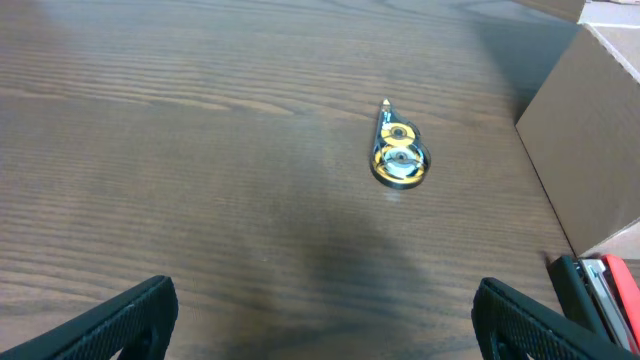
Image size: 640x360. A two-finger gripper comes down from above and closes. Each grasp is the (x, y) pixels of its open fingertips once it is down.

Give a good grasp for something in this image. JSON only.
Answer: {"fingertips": [[359, 141], [430, 143]]}

